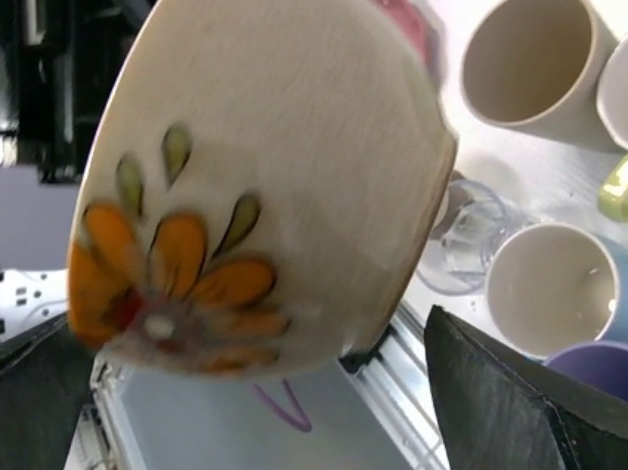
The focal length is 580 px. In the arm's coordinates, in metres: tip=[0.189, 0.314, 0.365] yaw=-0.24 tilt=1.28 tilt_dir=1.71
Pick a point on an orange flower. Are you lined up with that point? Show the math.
Orange flower: pixel (181, 277)
Where the gripper would land if lowered straight down: (626, 352)
Gap right in the picture ≈ 0.022 m (as if seen from straight overhead; perspective puts the point's pixel left of the landing spot)
Gap up in the picture ≈ 0.005 m
Picture right, in the arm's axes = (cos(yaw), sin(yaw)) = (cos(-0.24), sin(-0.24)) = (0.971, -0.238)
Picture up, in the arm's axes = (-sin(yaw), cos(yaw)) = (0.238, 0.971)
Move = gap right * picture right + gap up * picture up = 0.022 * (0.971, -0.238) + 0.005 * (0.238, 0.971) = (0.023, 0.000) m
Goal = tip + move = (0.189, 0.314) + (0.023, 0.000) = (0.212, 0.314) m
Distance to move = sqrt(0.023^2 + 0.000^2) = 0.023 m
Lined up (within 0.02 m)? 0.023 >= 0.02, so no
